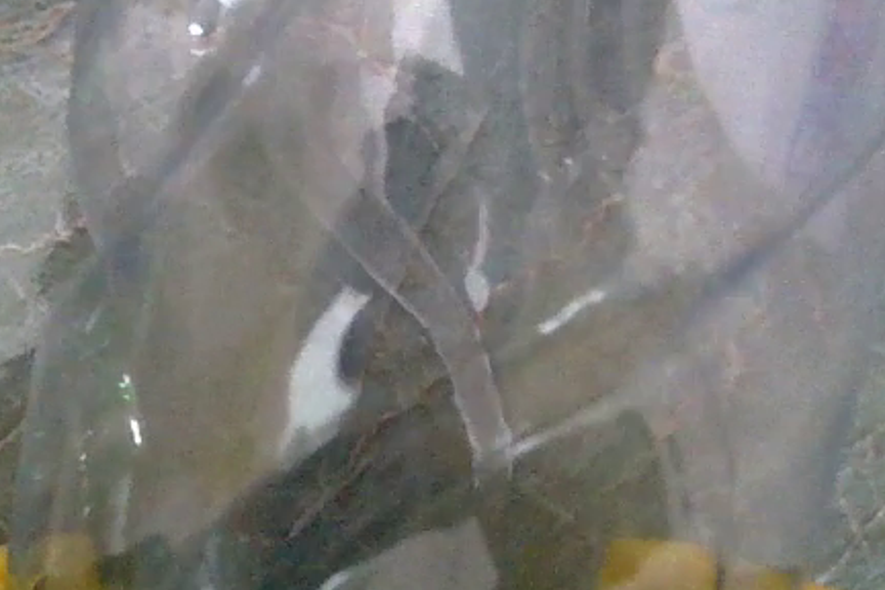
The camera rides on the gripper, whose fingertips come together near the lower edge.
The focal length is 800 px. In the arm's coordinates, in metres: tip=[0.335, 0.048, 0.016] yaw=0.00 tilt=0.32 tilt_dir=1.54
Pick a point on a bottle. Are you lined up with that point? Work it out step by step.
Bottle: pixel (488, 103)
Going straight down, the gripper lands at: (351, 573)
Gap right in the picture ≈ 0.015 m
Gap up in the picture ≈ 0.054 m
Picture right, in the arm's axes = (cos(yaw), sin(yaw)) = (cos(0.00), sin(0.00)) = (1.000, 0.000)
Picture up, in the arm's axes = (-sin(yaw), cos(yaw)) = (0.000, 1.000)
Move = gap right × picture right + gap up × picture up = 0.015 × (1.000, 0.000) + 0.054 × (0.000, 1.000) = (0.015, 0.054) m
Target = tip + move = (0.335, 0.048) + (0.015, 0.054) = (0.350, 0.102) m
Distance to move = √(0.015² + 0.054²) = 0.056 m
Lined up (within 0.02 m)? 0.056 ≥ 0.02, so no
